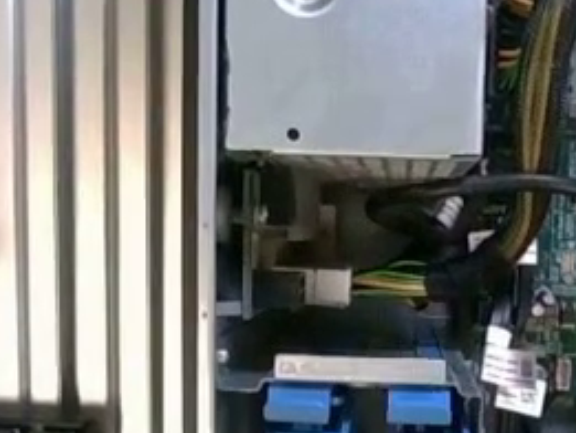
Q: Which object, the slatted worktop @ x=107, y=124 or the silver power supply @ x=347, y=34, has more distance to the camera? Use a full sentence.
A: Of the slatted worktop @ x=107, y=124 and the silver power supply @ x=347, y=34, the one with the larger depth is the slatted worktop.
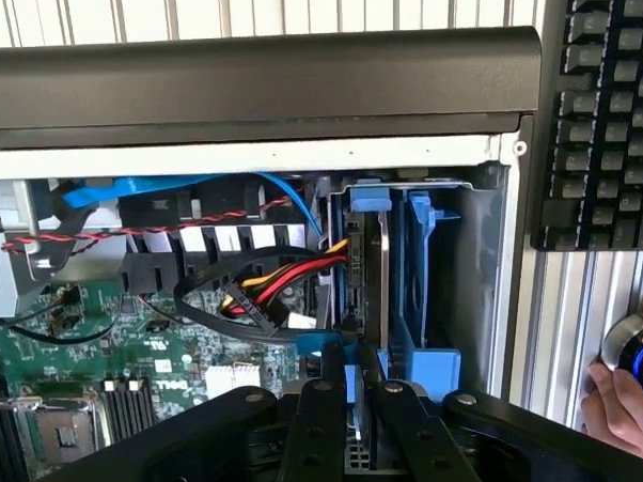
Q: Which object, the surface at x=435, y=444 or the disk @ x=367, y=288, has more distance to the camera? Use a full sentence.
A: Of the surface at x=435, y=444 and the disk @ x=367, y=288, the one with the larger depth is the disk @ x=367, y=288.
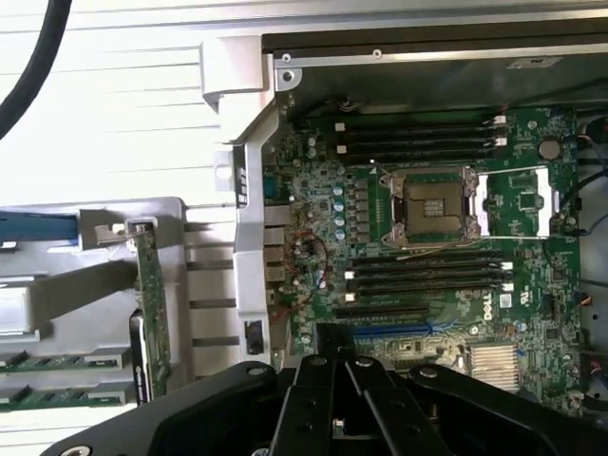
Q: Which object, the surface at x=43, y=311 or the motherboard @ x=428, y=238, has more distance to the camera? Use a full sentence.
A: Of the surface at x=43, y=311 and the motherboard @ x=428, y=238, the one with the larger depth is the motherboard @ x=428, y=238.
